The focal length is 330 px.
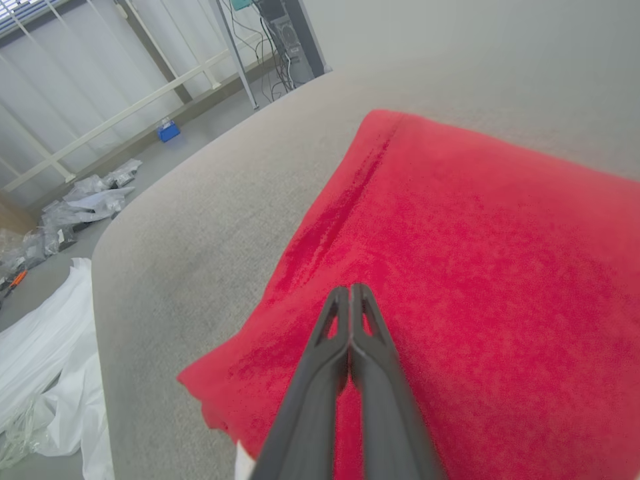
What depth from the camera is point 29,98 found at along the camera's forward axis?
63.78 inches

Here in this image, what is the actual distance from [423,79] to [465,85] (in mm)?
72

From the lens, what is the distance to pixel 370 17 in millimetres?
826

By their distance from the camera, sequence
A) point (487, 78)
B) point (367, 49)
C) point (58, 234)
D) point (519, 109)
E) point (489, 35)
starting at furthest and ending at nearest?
point (58, 234) → point (367, 49) → point (489, 35) → point (487, 78) → point (519, 109)

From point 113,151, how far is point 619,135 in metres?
2.129

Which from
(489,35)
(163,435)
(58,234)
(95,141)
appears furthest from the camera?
(95,141)

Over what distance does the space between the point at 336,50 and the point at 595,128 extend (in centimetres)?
97.1

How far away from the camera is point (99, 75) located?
67.96 inches

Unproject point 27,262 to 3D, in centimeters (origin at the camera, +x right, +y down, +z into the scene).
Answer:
(-123.1, 9.6, 142.8)

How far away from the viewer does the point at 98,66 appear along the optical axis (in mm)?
1711

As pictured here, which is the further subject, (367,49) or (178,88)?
(178,88)

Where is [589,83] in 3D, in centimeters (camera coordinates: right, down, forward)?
(19.0, -11.1, 22.2)

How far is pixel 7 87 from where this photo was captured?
155.8 cm

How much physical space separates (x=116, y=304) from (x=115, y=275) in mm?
45

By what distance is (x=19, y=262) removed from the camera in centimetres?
142.1

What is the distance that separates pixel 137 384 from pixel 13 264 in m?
1.697

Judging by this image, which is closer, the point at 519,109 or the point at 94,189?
the point at 519,109

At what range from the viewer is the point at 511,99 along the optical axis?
248 mm

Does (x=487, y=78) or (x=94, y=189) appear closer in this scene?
(x=487, y=78)

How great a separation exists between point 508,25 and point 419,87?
0.381 meters

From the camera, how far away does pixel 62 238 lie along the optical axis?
1.465m

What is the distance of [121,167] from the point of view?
1795mm

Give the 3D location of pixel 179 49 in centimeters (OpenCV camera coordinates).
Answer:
(-73.5, -100.0, 182.8)
